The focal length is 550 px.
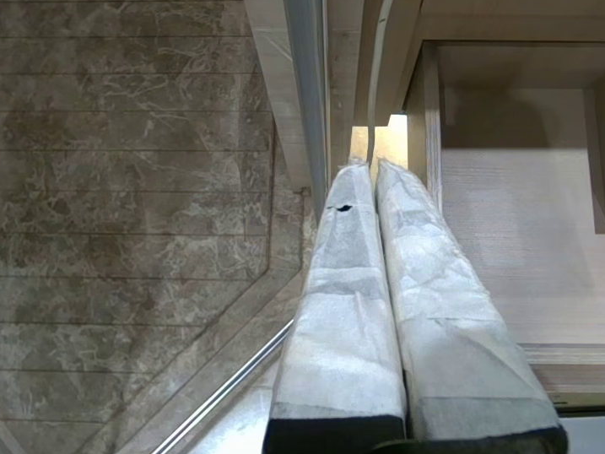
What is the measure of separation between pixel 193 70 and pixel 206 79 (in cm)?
3.3

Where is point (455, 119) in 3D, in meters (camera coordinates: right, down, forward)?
(0.213, -0.152, 0.764)

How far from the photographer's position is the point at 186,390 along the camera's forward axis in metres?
0.935

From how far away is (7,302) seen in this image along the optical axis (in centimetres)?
98.8

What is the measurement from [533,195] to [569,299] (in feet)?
0.479

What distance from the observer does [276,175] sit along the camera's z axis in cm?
102.4

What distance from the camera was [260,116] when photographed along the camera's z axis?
1049 millimetres

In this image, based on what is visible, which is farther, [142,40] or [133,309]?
[142,40]

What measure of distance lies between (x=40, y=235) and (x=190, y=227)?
27.1cm

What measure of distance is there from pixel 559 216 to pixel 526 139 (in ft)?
0.380

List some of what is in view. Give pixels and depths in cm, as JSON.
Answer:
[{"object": "drawer", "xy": [543, 267], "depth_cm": 72.1}]

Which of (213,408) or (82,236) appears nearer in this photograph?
(213,408)

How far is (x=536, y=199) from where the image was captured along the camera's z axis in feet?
2.423

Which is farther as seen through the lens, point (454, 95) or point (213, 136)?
point (213, 136)

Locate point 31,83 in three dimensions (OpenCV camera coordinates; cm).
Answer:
(-53.5, -28.4, 108.6)

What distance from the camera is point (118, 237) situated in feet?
3.296

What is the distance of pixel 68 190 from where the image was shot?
1031 millimetres

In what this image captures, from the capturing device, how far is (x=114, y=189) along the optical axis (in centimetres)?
102.7
